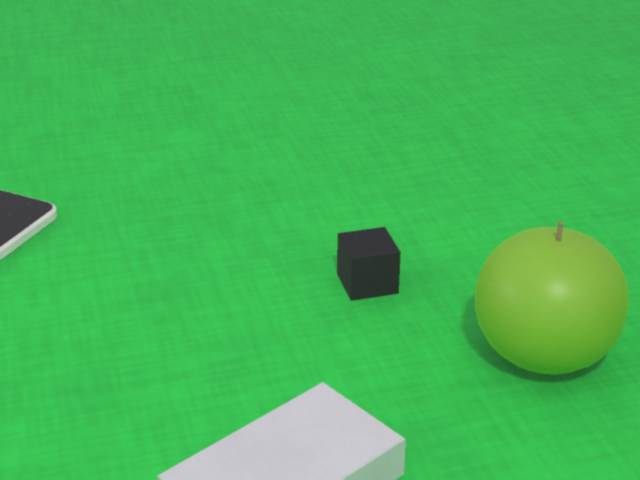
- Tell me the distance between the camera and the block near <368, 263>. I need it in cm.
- 64.1 cm
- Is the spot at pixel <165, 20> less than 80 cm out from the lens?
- No
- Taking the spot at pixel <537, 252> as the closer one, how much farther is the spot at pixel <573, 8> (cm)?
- 51.2 cm
